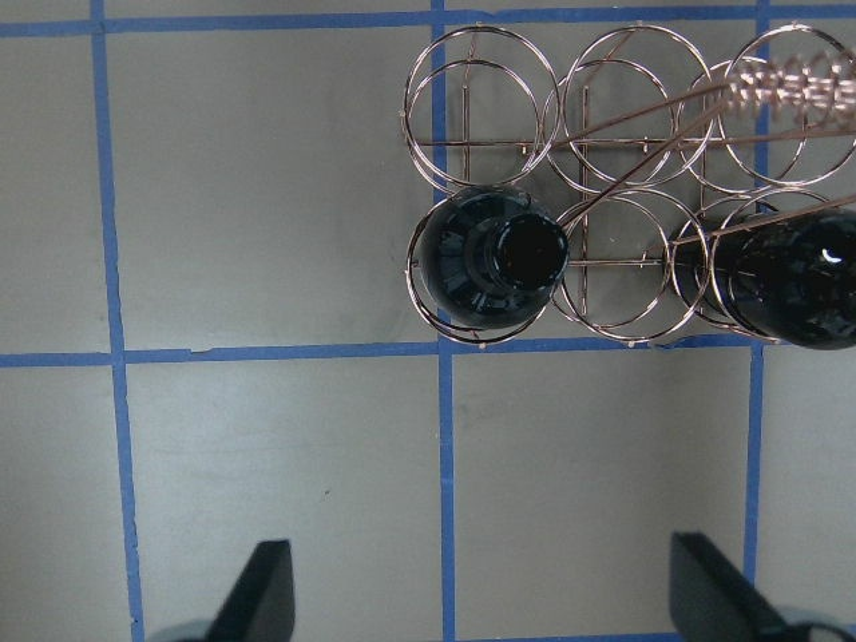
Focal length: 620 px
**Question:** Next target the bottle at <491, 246>: what gripper-frame move gets the fingertips there? I need it in centimetres. Roughly is fine. Answer in a sentence.
**Answer:** Move the gripper 1 cm right, 8 cm up and 6 cm forward.

